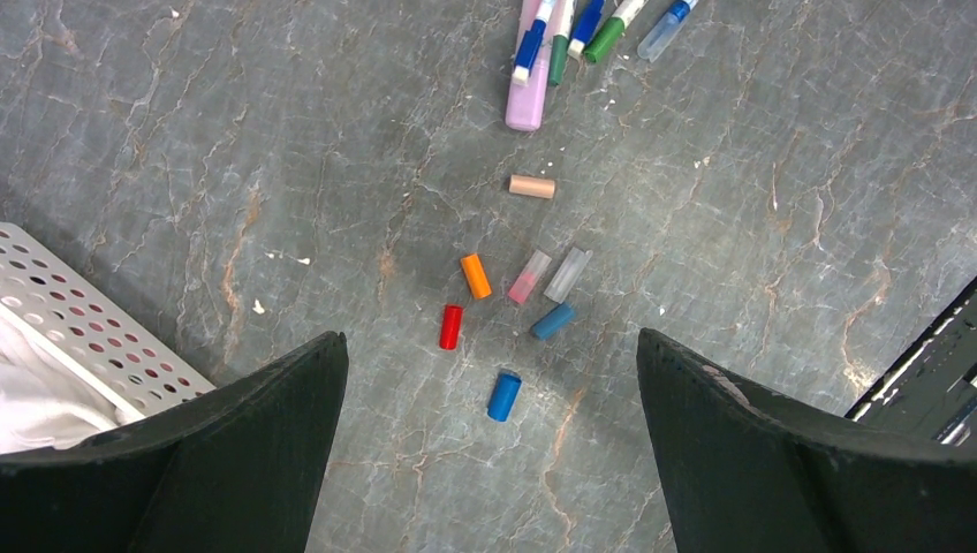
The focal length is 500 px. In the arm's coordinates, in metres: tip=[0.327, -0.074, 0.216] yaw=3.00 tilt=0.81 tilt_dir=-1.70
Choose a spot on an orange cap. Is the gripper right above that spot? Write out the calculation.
Orange cap: pixel (472, 270)
Going straight down, the gripper lands at: (497, 284)
Offset right in the image ≈ -0.017 m
Offset up in the image ≈ 0.011 m
Image right, in the arm's axes = (cos(yaw), sin(yaw)) = (cos(3.00), sin(3.00)) = (-0.990, 0.141)
Image up, in the arm's axes = (-sin(yaw), cos(yaw)) = (-0.141, -0.990)
Move = offset right · image right + offset up · image up = -0.017 · (-0.990, 0.141) + 0.011 · (-0.141, -0.990) = (0.015, -0.013) m
Goal = tip + move = (0.327, -0.074) + (0.015, -0.013) = (0.342, -0.087) m
Distance to move = √(0.015² + (-0.013)²) = 0.01985 m
Lined up (within 0.02 m)? 0.01985 < 0.02, so yes
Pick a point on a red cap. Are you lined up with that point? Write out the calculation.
Red cap: pixel (453, 310)
Going straight down, the gripper lands at: (497, 284)
Offset right in the image ≈ -0.031 m
Offset up in the image ≈ -0.017 m
Image right, in the arm's axes = (cos(yaw), sin(yaw)) = (cos(3.00), sin(3.00)) = (-0.990, 0.141)
Image up, in the arm's axes = (-sin(yaw), cos(yaw)) = (-0.141, -0.990)
Move = offset right · image right + offset up · image up = -0.031 · (-0.990, 0.141) + (-0.017) · (-0.141, -0.990) = (0.033, 0.012) m
Goal = tip + move = (0.327, -0.074) + (0.033, 0.012) = (0.360, -0.062) m
Distance to move = √(0.033² + 0.012²) = 0.035 m
Lined up (within 0.02 m)? 0.035 ≥ 0.02, so no
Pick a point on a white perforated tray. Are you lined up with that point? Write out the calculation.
White perforated tray: pixel (55, 308)
Going straight down, the gripper lands at: (497, 284)
Offset right in the image ≈ -0.266 m
Offset up in the image ≈ -0.007 m
Image right, in the arm's axes = (cos(yaw), sin(yaw)) = (cos(3.00), sin(3.00)) = (-0.990, 0.141)
Image up, in the arm's axes = (-sin(yaw), cos(yaw)) = (-0.141, -0.990)
Move = offset right · image right + offset up · image up = -0.266 · (-0.990, 0.141) + (-0.007) · (-0.141, -0.990) = (0.264, -0.031) m
Goal = tip + move = (0.327, -0.074) + (0.264, -0.031) = (0.591, -0.105) m
Distance to move = √(0.264² + (-0.031)²) = 0.266 m
Lined up (within 0.02 m)? 0.266 ≥ 0.02, so no
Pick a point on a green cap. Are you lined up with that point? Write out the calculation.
Green cap: pixel (561, 43)
Going straight down, the gripper lands at: (497, 284)
Offset right in the image ≈ 0.044 m
Offset up in the image ≈ 0.162 m
Image right, in the arm's axes = (cos(yaw), sin(yaw)) = (cos(3.00), sin(3.00)) = (-0.990, 0.141)
Image up, in the arm's axes = (-sin(yaw), cos(yaw)) = (-0.141, -0.990)
Move = offset right · image right + offset up · image up = 0.044 · (-0.990, 0.141) + 0.162 · (-0.141, -0.990) = (-0.066, -0.154) m
Goal = tip + move = (0.327, -0.074) + (-0.066, -0.154) = (0.261, -0.228) m
Distance to move = √((-0.066)² + (-0.154)²) = 0.168 m
Lined up (within 0.02 m)? 0.168 ≥ 0.02, so no
